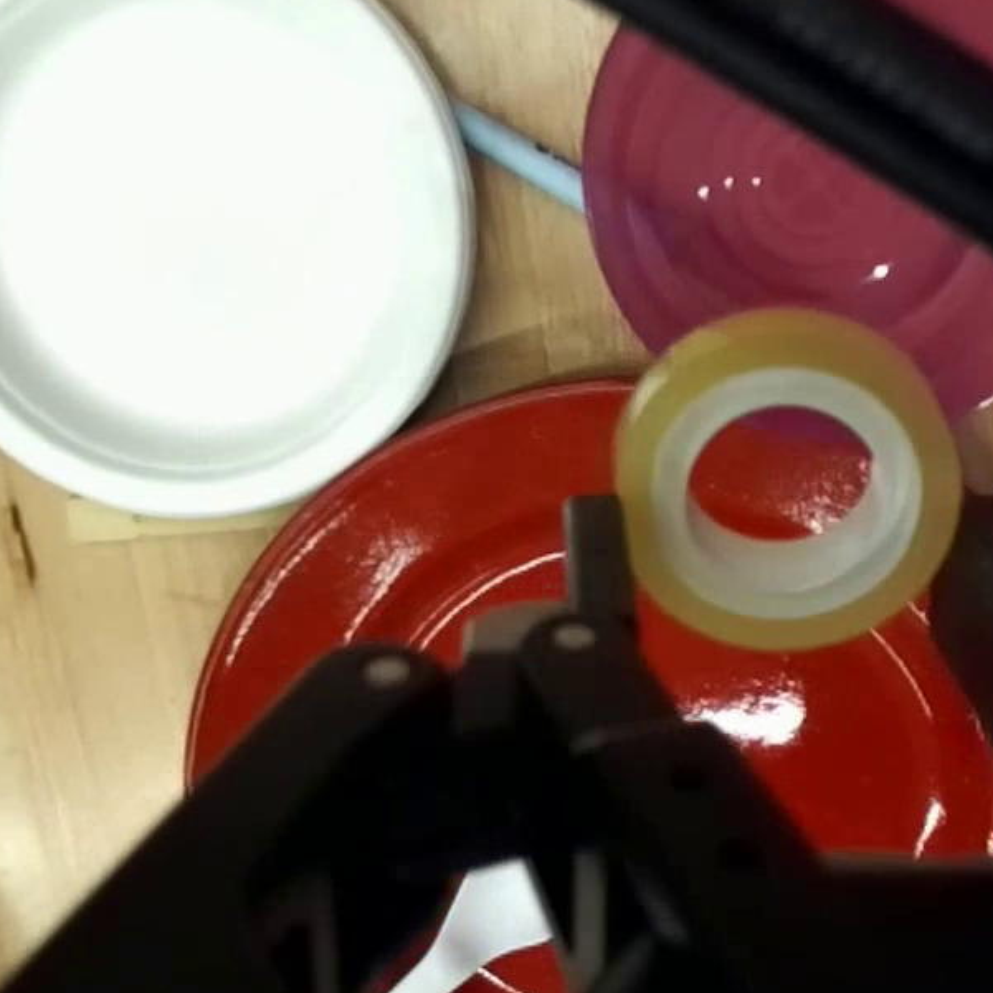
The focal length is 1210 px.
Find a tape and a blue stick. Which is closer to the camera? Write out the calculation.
Tape: pixel (792, 587), depth ≈ 18.0 cm
Blue stick: pixel (521, 161), depth ≈ 31.7 cm
Compare the depths: 18.0 < 31.7
Answer: tape
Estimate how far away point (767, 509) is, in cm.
31.6
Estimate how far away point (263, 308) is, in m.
0.33
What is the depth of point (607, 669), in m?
0.12
